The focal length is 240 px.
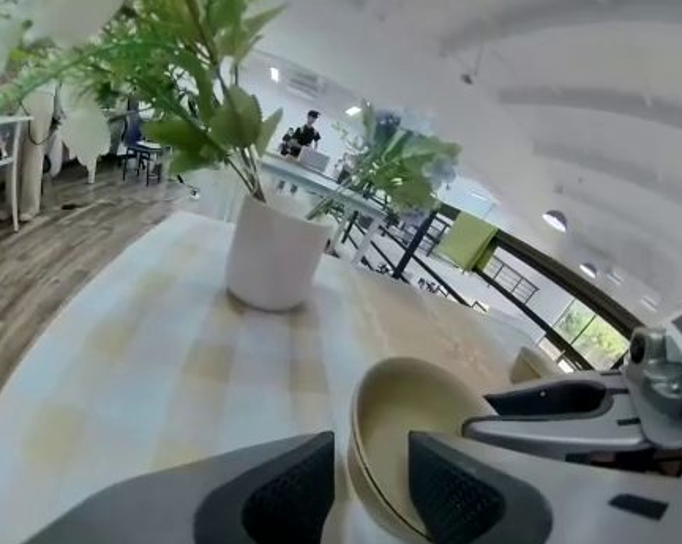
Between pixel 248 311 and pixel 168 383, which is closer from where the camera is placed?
pixel 168 383

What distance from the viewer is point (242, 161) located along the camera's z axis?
159 mm

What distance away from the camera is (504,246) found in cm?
97.1

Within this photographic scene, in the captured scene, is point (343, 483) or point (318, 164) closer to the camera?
point (343, 483)

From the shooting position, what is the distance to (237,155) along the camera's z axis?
0.506ft

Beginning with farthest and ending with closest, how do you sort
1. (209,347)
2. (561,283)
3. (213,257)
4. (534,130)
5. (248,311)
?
(534,130), (561,283), (213,257), (248,311), (209,347)

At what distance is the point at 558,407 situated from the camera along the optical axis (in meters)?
0.106

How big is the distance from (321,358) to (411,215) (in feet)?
0.702

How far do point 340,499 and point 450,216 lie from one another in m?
1.475

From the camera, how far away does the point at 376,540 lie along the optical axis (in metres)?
0.070

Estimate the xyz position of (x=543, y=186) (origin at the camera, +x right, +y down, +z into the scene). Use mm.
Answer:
(3857, -1880, 3763)

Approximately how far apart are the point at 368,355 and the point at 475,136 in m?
4.390

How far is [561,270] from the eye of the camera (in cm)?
70.2

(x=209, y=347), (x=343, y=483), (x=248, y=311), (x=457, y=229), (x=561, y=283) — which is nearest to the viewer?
(x=343, y=483)

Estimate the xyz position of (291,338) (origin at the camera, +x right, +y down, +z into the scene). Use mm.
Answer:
(-43, 55, 194)

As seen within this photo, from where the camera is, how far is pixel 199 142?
140 mm

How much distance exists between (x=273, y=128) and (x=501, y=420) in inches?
9.21

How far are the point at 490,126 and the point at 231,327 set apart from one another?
14.975 feet

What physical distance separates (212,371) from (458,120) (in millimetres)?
4301

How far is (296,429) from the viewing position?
0.393 ft

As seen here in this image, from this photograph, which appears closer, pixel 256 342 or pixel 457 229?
pixel 256 342

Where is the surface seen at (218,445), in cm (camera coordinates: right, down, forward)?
(-6.5, 8.4, 9.4)

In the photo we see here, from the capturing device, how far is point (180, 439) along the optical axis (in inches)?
3.50
